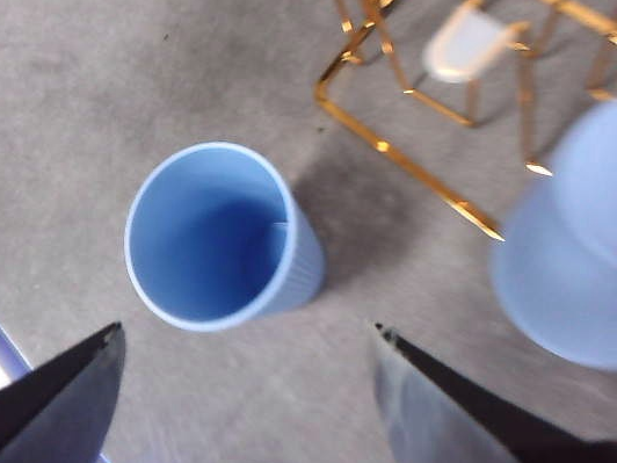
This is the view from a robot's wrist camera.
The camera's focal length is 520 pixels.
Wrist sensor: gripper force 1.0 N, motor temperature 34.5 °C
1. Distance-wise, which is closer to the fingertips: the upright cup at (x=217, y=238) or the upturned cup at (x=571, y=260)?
the upturned cup
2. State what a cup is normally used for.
Holding drinks
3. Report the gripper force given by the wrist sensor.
The gripper force is 1.0 N.
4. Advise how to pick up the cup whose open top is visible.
Grip its sides gently, keeping it upright
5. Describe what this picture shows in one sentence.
An open blue cup stands on a grey surface between two gripper fingers, with a gold wire frame and another blue object nearby.
